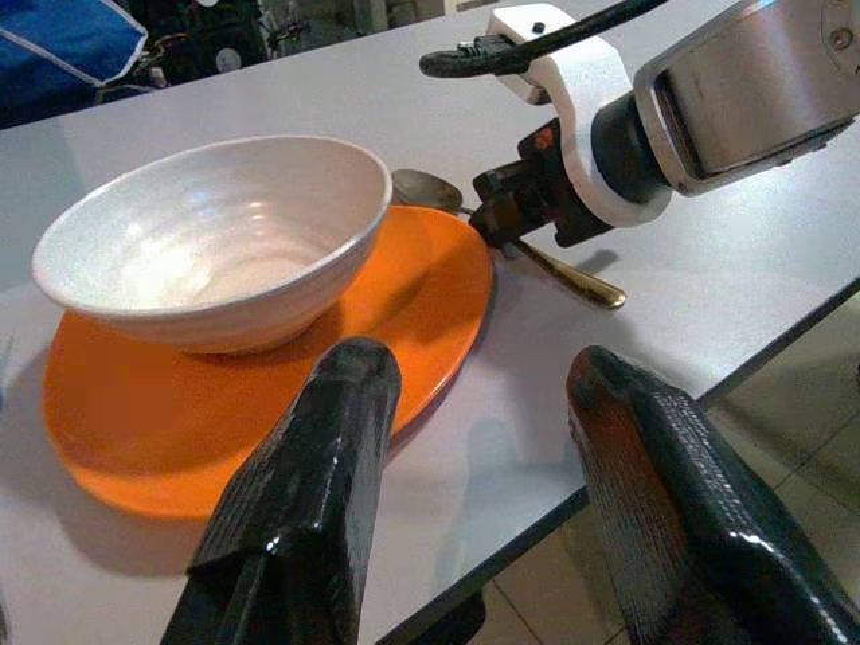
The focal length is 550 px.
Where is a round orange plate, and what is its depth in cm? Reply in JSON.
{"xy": [161, 417], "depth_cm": 21.6}
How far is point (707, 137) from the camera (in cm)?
18.7
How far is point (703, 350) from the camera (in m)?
0.24
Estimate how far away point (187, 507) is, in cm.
18.6
